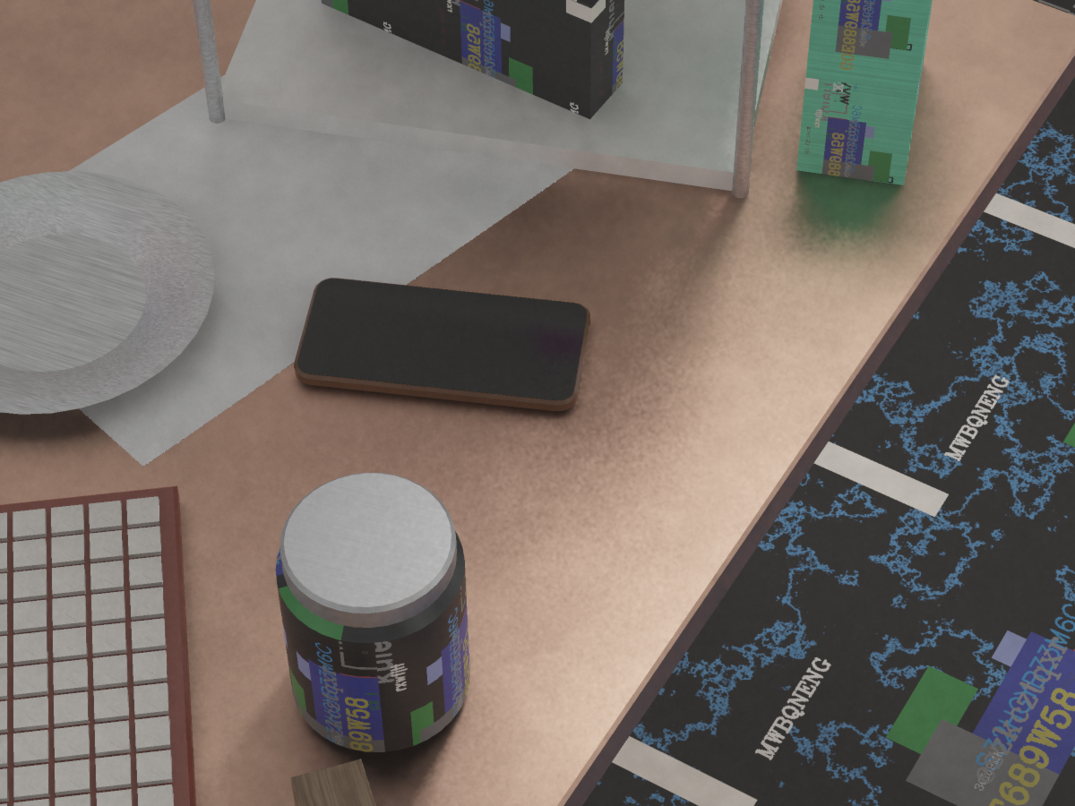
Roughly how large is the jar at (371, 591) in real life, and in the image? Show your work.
Real size: about 13.6 cm
Opposite edges: (366, 473), (379, 752)
Size in the image = sqrt((379 - 366)^2 + (752 - 473)^2) = 279 px
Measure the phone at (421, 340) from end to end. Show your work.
Real size: about 15.3 cm
Opposite edges: (303, 328), (583, 358)
Size in the image = sqrt((583 - 303)^2 + (358 - 328)^2) = 282 px
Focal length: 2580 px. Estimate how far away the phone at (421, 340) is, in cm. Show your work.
Depth = focal length * real size / size in the image = 2580 * 15.3 / 282 = 140.0 cm
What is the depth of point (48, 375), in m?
1.372
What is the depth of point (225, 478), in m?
1.335
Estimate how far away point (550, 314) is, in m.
1.395
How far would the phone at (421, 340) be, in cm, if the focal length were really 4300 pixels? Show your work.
Depth = focal length * real size / size in the image = 4300 * 15.3 / 282 = 233.3 cm
